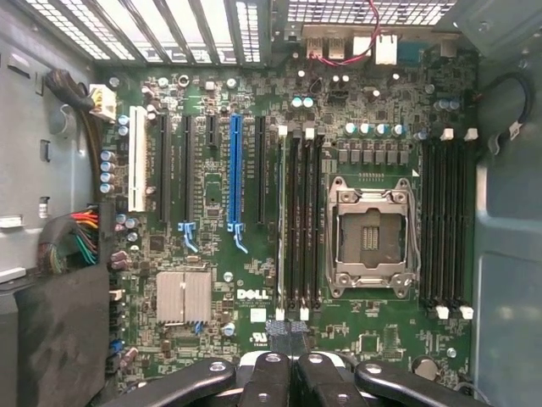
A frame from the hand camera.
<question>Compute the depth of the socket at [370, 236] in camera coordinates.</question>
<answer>That's 28.9 cm.</answer>
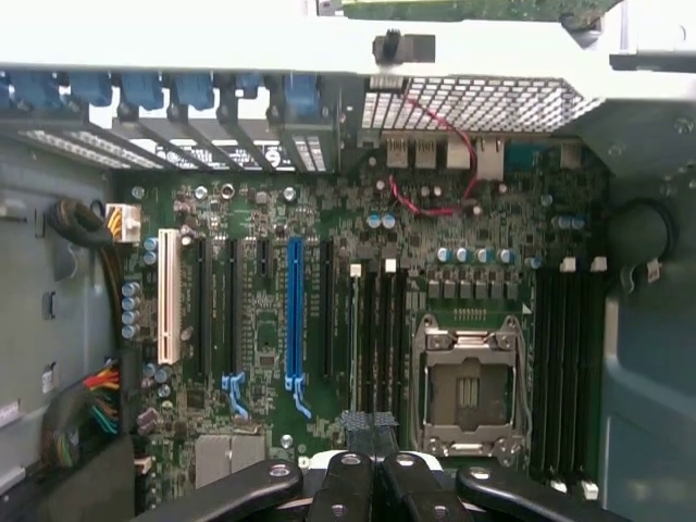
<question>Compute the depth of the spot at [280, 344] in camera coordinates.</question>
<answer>That's 29.0 cm.</answer>
